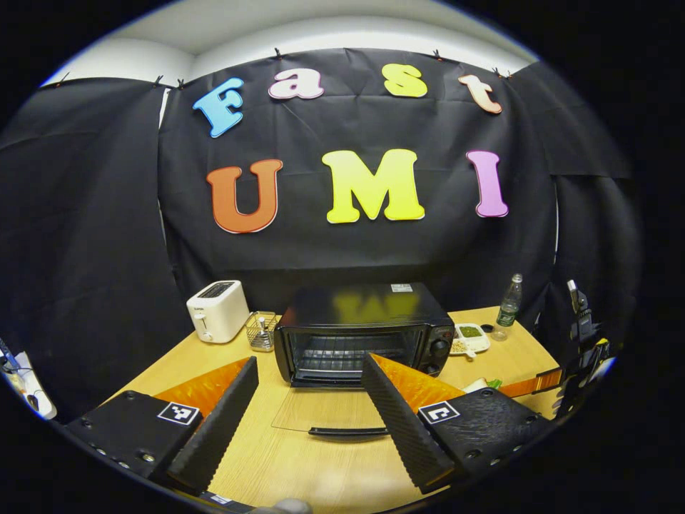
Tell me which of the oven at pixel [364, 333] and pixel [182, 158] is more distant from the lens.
pixel [182, 158]
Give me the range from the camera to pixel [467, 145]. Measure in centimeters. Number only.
68.9
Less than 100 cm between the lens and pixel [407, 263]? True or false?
true
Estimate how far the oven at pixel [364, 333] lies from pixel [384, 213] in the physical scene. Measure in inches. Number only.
20.4
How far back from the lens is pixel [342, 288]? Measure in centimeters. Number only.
53.6
